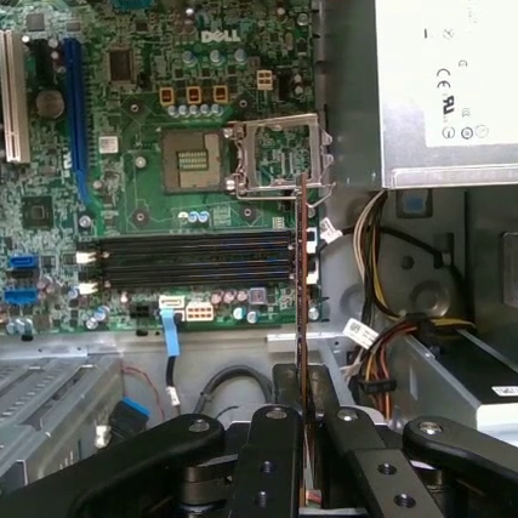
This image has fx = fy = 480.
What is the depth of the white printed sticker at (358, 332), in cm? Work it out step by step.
Physical span ≈ 2.0 cm
Edge pixels: (346, 324), (372, 341)
Span in the image = sqrt((372 - 346)^2 + (341 - 324)^2) = 31 px
Distance = focal length * physical span / span in the image = 480 * 2.0 / 31 = 31.0 cm
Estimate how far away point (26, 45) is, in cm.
32.3
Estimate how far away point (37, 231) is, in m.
0.336
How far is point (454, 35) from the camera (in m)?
0.190
